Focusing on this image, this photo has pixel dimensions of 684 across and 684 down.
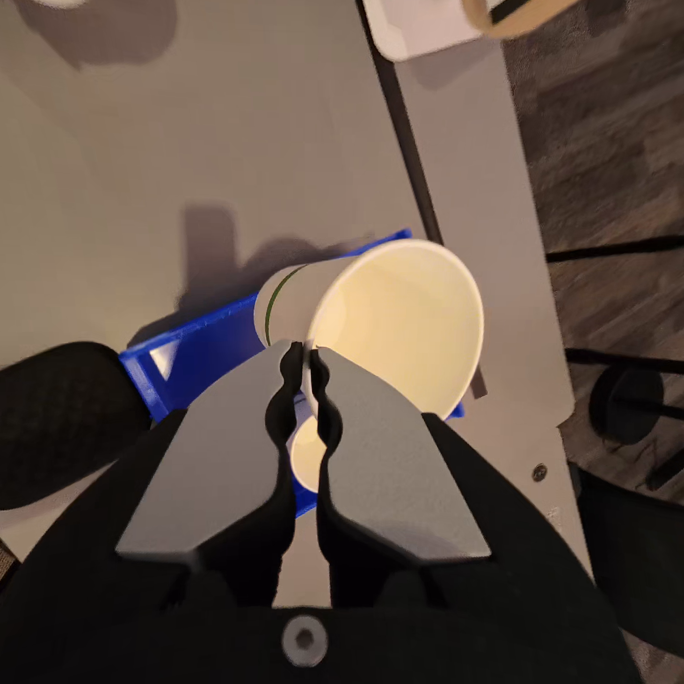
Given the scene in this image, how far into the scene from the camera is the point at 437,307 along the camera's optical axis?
6.92 inches

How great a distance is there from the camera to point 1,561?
89.0cm

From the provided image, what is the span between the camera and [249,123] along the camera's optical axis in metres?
0.407

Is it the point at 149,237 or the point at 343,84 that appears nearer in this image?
the point at 149,237

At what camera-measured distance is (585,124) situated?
159.4cm

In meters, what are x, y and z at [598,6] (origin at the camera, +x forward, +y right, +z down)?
(1.566, 0.897, -1.178)

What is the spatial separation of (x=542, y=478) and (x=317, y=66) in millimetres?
714

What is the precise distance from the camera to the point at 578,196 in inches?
63.44

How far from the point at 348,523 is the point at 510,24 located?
41.5 centimetres

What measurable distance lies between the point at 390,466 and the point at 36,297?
0.402m

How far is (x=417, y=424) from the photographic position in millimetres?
92

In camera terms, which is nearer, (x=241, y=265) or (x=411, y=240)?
(x=411, y=240)

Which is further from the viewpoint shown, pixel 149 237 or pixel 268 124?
pixel 268 124

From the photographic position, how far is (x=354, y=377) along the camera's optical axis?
108 mm

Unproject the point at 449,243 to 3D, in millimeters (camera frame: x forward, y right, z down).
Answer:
(523, 137, -125)

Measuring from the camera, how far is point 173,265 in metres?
0.385

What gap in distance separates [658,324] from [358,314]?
2223 millimetres
